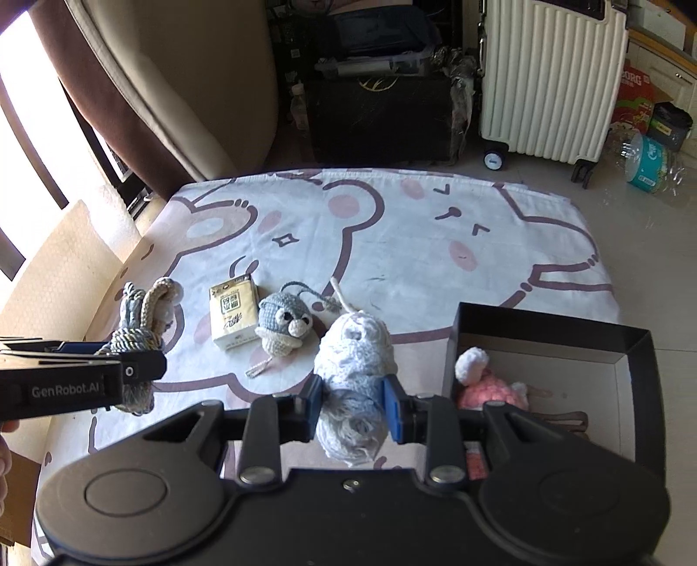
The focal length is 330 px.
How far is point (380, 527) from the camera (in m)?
0.044
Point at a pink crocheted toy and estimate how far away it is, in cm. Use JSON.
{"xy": [482, 385], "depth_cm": 21.3}
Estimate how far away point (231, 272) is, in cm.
38.7
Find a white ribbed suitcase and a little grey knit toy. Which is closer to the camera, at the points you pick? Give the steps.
White ribbed suitcase: at (550, 58), depth ≈ 46.2 cm
Little grey knit toy: at (284, 313), depth ≈ 28.1 cm
Comparison: 28.1 < 46.2
Closer to the camera: little grey knit toy
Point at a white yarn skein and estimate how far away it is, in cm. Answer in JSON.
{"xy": [356, 352], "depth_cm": 14.2}
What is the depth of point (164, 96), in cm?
35.6
